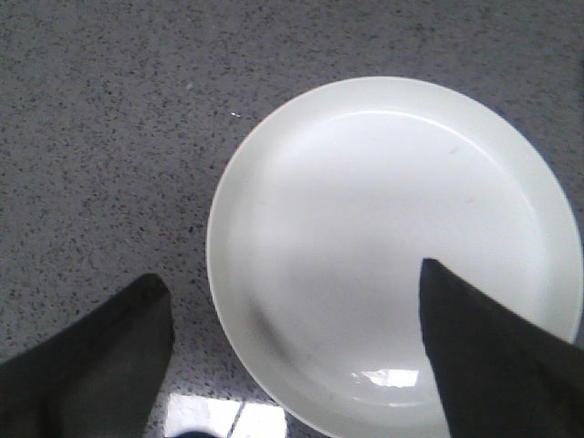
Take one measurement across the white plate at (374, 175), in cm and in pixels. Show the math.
Physical span ≈ 18.3 cm
Opposite edges: (244, 363), (529, 144)
Span in pixels = √((529 − 244)² + (363 − 144)²) = 359 px
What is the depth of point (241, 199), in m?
0.247
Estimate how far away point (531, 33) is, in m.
0.278
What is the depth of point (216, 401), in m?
0.227
